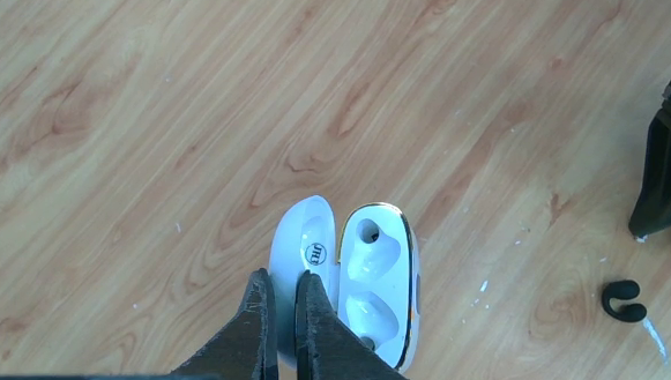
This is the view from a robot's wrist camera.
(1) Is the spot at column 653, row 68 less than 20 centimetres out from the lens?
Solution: no
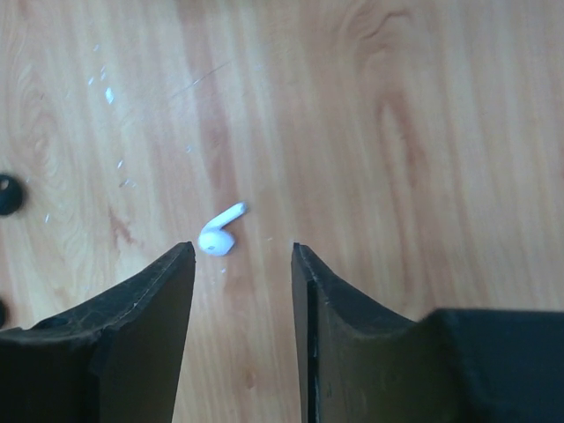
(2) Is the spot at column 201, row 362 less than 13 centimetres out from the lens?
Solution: no
